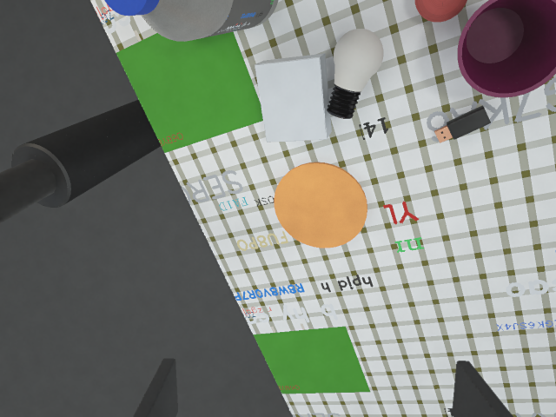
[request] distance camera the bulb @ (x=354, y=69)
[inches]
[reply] 13 inches
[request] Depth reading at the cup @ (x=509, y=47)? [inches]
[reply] 13 inches
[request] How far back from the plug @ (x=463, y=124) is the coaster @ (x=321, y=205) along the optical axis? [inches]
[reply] 3 inches
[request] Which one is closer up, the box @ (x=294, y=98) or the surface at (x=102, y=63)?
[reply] The box @ (x=294, y=98)
